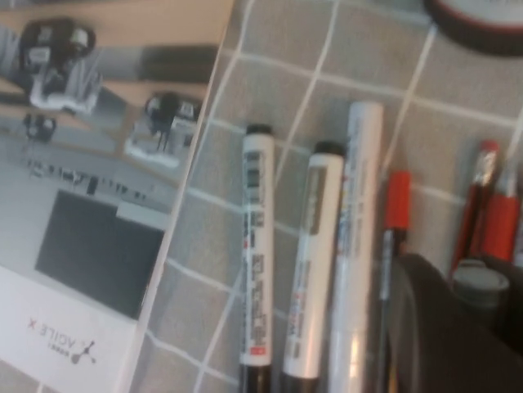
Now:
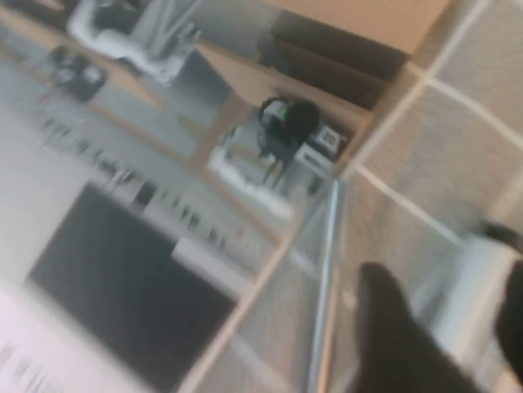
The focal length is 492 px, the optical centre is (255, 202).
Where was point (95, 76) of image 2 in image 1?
[49, 124]
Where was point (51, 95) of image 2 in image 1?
[28, 145]
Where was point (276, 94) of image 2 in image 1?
[151, 94]
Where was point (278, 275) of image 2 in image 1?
[181, 205]
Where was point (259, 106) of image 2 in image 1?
[144, 105]
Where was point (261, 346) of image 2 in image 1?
[182, 255]
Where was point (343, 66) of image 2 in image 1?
[185, 64]
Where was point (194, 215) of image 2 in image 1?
[123, 187]
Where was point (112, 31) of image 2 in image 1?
[54, 94]
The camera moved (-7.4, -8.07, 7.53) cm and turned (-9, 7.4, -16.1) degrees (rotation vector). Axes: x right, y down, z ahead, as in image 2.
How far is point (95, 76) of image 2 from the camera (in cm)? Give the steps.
Match in image 1: (49, 124)
Lens distortion: small
Corrected for the turn = (49, 124) rotated by (9, -7.4, 16.1) degrees = (3, -36)
Disparity in y = -36 - 76 = -112 px
Pixels from centre = -36 - 202 = -238 px
Depth = (focal length · move down - pixels from centre · move ahead) / disparity = (492 · (-8.07) - (-238) · 7.53) / (-112) = (-3970.44 - (-1792.14)) / (-112) = -2178.3 / (-112) = 19.4 cm
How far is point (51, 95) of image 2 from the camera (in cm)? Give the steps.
Match in image 1: (28, 145)
Lens distortion: small
Corrected for the turn = (28, 145) rotated by (9, -7.4, 16.1) degrees = (-26, -20)
Disparity in y = -20 - 95 = -115 px
Pixels from centre = -20 - 202 = -222 px
Depth = (focal length · move down - pixels from centre · move ahead) / disparity = (492 · (-8.07) - (-222) · 7.53) / (-115) = (-3970.44 - (-1671.66)) / (-115) = -2298.78 / (-115) = 20.0 cm
